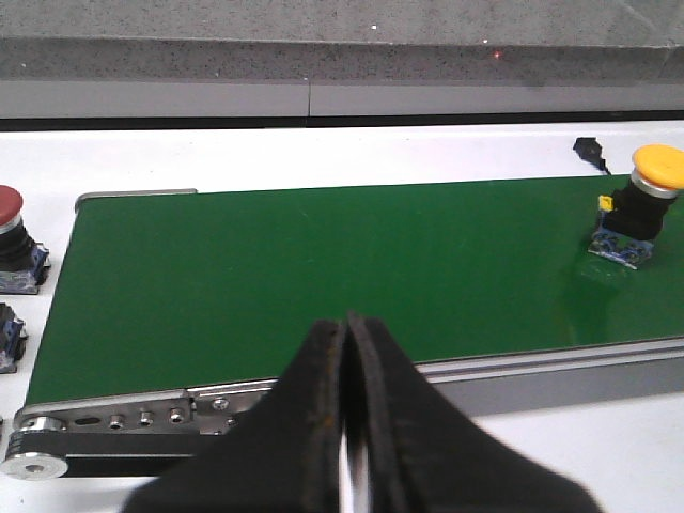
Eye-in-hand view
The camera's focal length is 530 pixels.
Question: How far back from the lens is the surface at [66, 480]?
a) 599 mm
b) 297 mm
Answer: b)

Question: Depth check: is the surface at [111, 104] in front of the surface at [594, 258] from the camera's point of view?
a) Yes
b) No
Answer: b)

Question: Along the viewing direction, how far away is the surface at [245, 317]?
a) 301 mm
b) 827 mm
c) 499 mm
d) 182 mm
Answer: a)

Question: which is deeper the surface at [448, 310] or the surface at [67, 366]
a) the surface at [67, 366]
b) the surface at [448, 310]
Answer: b)

Question: What's the camera's distance to the surface at [444, 383]?
a) 652 mm
b) 1403 mm
c) 303 mm
Answer: c)

Question: Find the real distance, not the image one, between the surface at [67, 366] and the surface at [66, 480].
a) 218 mm
b) 76 mm
c) 129 mm
Answer: b)

